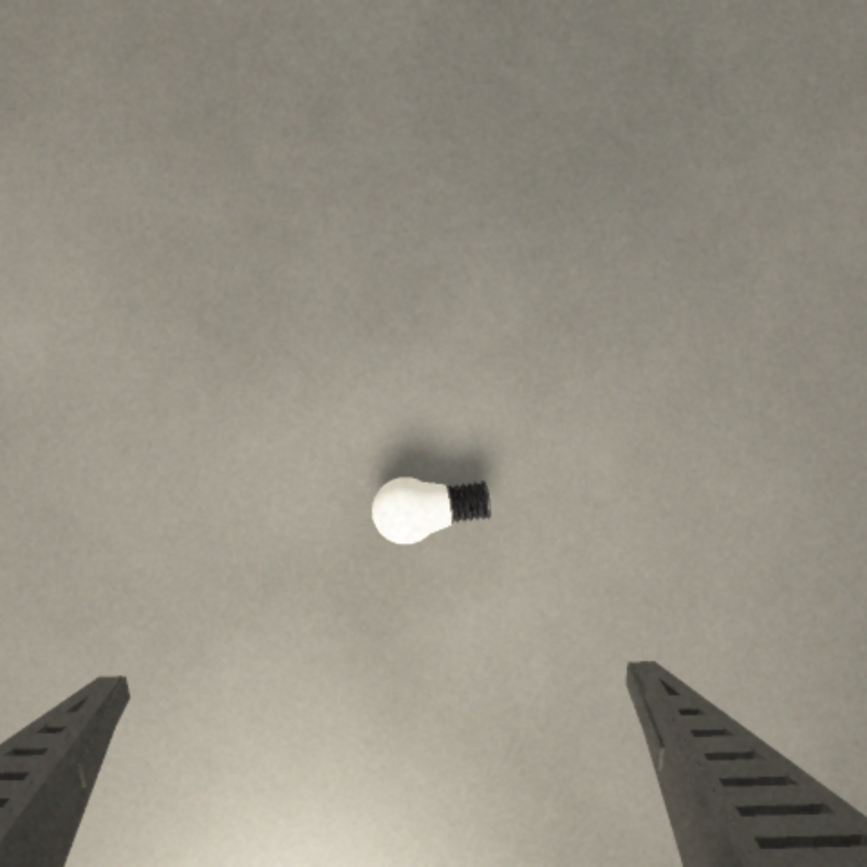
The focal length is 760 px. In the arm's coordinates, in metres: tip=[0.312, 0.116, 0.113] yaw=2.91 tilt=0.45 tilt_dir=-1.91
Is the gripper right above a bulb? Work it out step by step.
Bulb: at (427, 508)
Spot straight below the gripper: (380, 583)
Gap right in the image ≈ 0.016 m
Gap up in the image ≈ 0.027 m
Image right, in the arm's axes = (cos(yaw), sin(yaw)) = (cos(2.91), sin(2.91)) = (-0.973, 0.230)
Image up, in the arm's axes = (-sin(yaw), cos(yaw)) = (-0.230, -0.973)
Move = gap right × image right + gap up × image up = 0.016 × (-0.973, 0.230) + 0.027 × (-0.230, -0.973) = (-0.022, -0.023) m
Target = tip + move = (0.312, 0.116) + (-0.022, -0.023) = (0.290, 0.093) m
Distance to move = √((-0.022)² + (-0.023)²) = 0.032 m
Lined up (within 0.02 m)? 0.032 ≥ 0.02, so no
